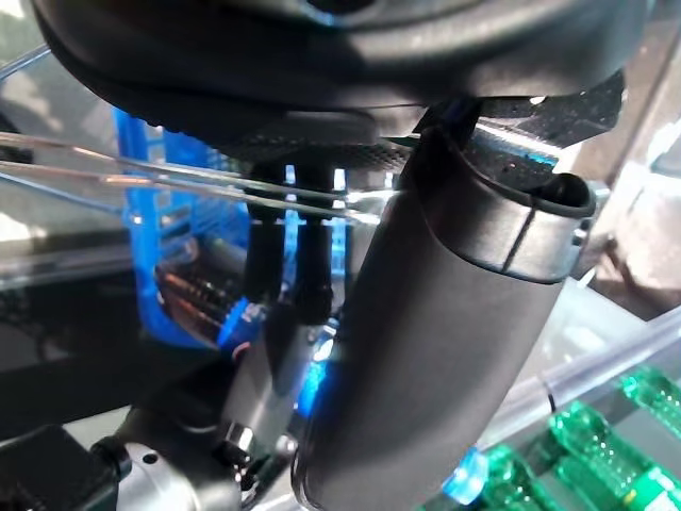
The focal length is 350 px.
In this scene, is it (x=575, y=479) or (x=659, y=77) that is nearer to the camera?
(x=575, y=479)

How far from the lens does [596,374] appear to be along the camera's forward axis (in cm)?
42.1

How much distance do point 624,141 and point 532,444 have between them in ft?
2.574

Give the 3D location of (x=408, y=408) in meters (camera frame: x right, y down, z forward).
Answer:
(0.012, 0.033, 0.070)

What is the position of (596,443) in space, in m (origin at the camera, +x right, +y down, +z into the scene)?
(0.272, 0.213, 0.369)

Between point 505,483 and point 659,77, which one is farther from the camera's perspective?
point 659,77

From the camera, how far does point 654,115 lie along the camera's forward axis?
0.755 m

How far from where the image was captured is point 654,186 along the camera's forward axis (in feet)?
3.008

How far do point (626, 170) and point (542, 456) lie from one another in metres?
0.756

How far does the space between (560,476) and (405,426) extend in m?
0.439

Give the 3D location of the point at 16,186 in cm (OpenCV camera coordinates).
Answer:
(-43.6, -8.3, 44.0)

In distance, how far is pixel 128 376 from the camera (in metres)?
0.480

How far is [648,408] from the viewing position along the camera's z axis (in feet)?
1.387

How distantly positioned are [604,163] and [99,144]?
1.049 metres

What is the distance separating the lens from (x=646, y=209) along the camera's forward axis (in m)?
0.941

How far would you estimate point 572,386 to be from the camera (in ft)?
1.319

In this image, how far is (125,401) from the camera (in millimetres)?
471

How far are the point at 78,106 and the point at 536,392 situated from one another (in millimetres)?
657

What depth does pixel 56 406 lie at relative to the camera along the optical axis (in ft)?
1.457

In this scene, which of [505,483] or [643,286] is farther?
[643,286]

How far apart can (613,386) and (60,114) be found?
78.1 cm
